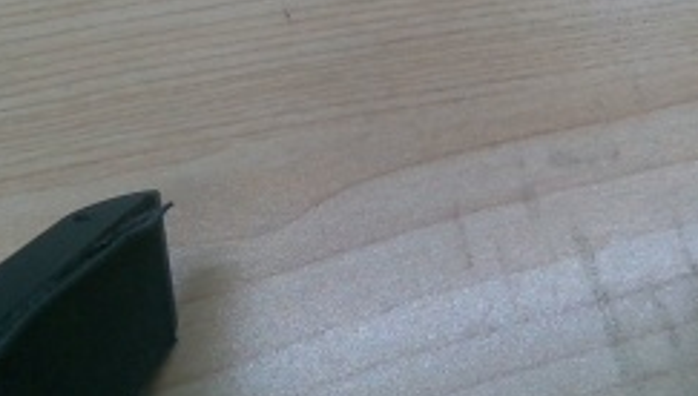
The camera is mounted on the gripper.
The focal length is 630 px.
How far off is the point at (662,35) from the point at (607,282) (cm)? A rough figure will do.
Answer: Around 5 cm
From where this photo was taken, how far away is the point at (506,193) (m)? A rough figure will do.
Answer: Around 0.11 m
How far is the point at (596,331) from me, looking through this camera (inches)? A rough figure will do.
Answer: Around 4 in
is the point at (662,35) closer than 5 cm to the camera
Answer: No
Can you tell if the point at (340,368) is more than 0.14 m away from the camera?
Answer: No
